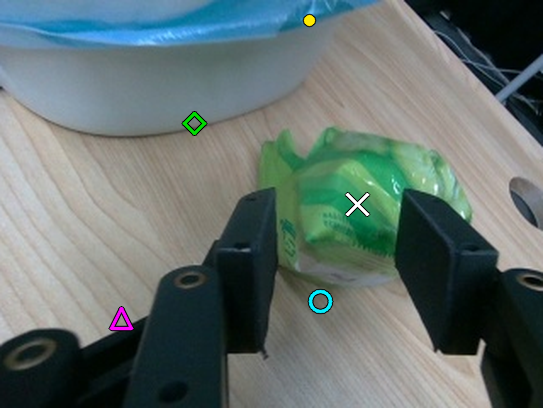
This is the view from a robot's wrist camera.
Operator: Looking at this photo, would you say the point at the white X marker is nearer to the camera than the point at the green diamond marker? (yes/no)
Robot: Yes
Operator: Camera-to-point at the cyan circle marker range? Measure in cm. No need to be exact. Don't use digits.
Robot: Seventeen centimetres
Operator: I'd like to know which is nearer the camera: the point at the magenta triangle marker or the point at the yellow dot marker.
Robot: The point at the yellow dot marker
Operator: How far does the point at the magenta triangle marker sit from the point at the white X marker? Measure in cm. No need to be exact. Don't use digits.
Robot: Ten centimetres
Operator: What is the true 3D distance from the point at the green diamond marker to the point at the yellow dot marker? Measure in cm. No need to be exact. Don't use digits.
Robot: Nine centimetres
